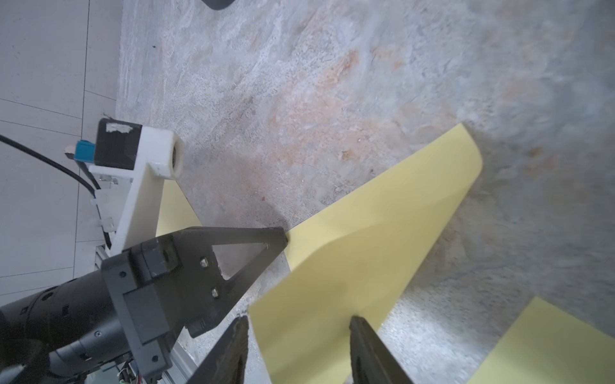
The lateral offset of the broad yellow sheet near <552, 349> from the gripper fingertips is 11.5 cm to the right.
